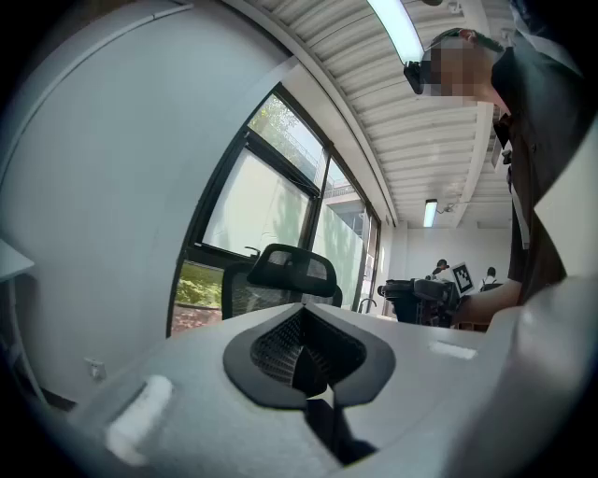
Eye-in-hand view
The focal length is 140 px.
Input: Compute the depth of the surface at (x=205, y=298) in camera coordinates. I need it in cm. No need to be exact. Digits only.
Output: 67
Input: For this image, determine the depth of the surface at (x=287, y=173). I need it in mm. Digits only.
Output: 1133
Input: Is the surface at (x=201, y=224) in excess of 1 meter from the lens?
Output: no
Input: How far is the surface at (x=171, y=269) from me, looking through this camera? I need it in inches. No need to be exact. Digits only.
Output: 15
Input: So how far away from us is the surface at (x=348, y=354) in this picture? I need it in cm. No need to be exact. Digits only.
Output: 6
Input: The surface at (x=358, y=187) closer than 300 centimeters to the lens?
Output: yes
